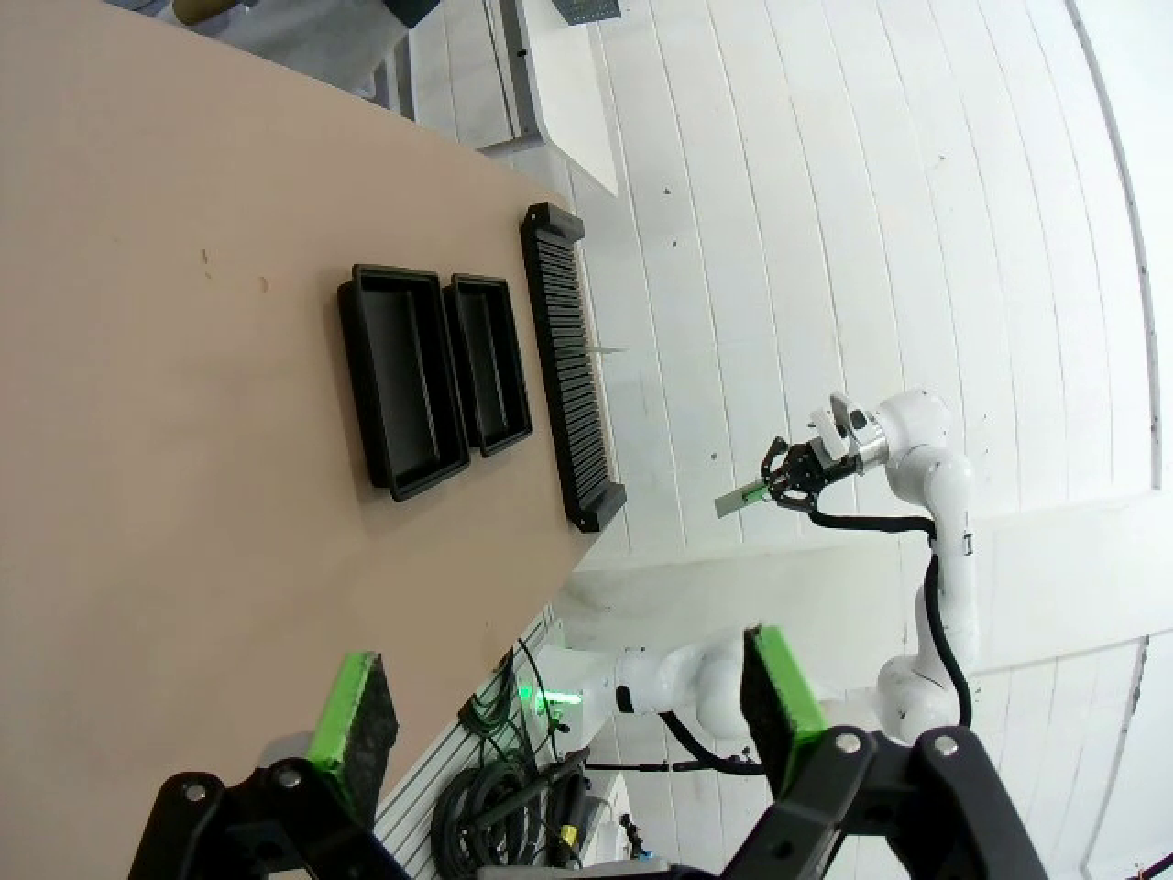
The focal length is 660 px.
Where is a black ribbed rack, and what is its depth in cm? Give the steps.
Position in the image: (592, 499)
Edge pixels: (547, 204), (599, 530)
Apparent size = √((599 − 547)² + (530 − 204)²) = 330 px
Actual size ≈ 47.7 cm
Depth = focal length × actual size / apparent size = 660 × 47.7 / 330 = 95.4 cm
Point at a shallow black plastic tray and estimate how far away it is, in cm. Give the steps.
Position in the image: (393, 310)
Edge pixels: (384, 269), (422, 491)
Apparent size = √((422 − 384)² + (491 − 269)²) = 225 px
Actual size ≈ 19.1 cm
Depth = focal length × actual size / apparent size = 660 × 19.1 / 225 = 56.0 cm
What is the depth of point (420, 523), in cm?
58.6
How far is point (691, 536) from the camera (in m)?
2.173
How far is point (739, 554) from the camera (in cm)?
209.4
